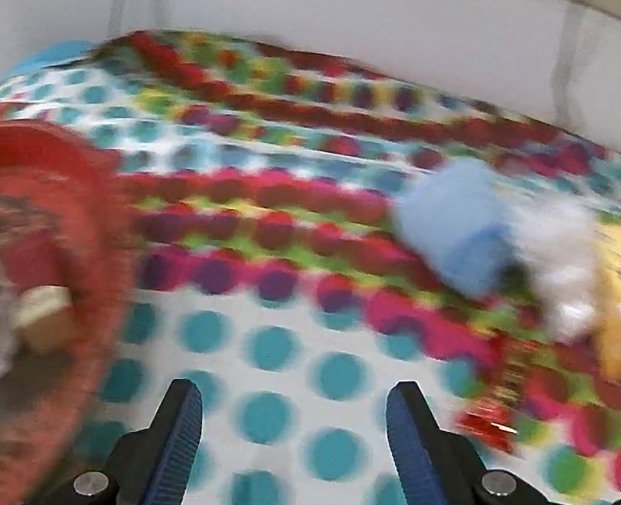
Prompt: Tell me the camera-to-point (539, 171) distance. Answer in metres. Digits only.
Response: 0.312

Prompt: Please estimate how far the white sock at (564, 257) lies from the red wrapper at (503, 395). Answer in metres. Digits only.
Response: 0.075

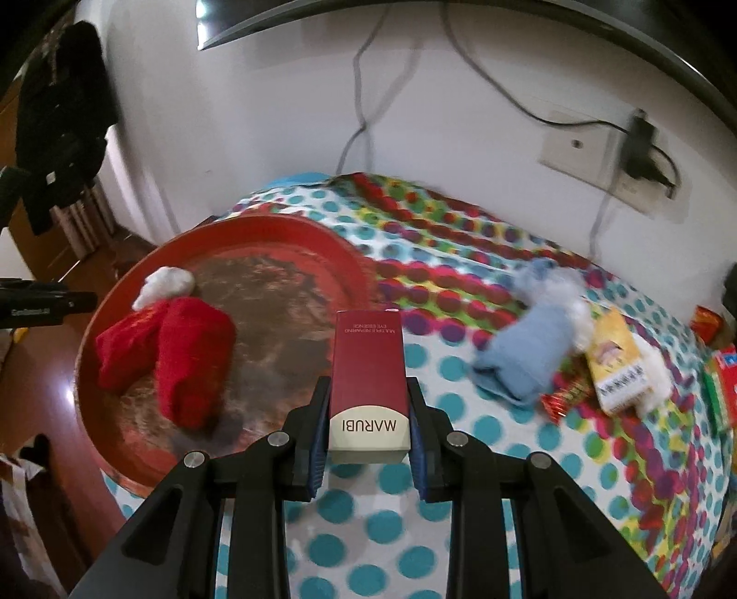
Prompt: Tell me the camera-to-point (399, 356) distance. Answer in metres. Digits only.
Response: 0.111

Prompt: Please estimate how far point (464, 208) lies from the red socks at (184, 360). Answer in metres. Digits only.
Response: 0.381

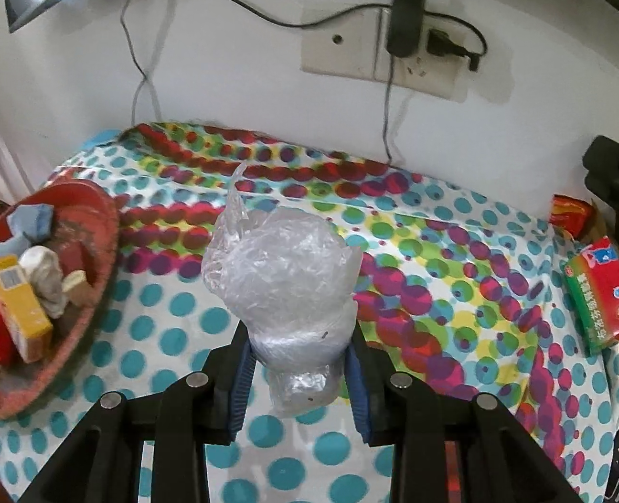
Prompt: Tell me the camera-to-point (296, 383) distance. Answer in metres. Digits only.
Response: 0.102

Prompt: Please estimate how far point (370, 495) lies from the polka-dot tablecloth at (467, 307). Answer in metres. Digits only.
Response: 0.176

